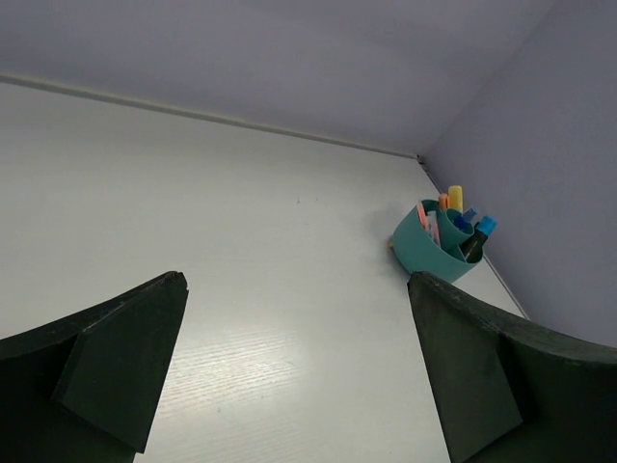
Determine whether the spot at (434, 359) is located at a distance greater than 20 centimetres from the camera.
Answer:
no
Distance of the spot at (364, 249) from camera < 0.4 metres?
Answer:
no
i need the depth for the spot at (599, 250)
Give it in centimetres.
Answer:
It's about 72.9 centimetres away.
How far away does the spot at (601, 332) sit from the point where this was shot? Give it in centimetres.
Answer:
72.3 centimetres or so.
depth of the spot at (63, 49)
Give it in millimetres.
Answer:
I'd say 571 millimetres.
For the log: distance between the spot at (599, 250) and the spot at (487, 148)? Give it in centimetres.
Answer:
About 34.3 centimetres.
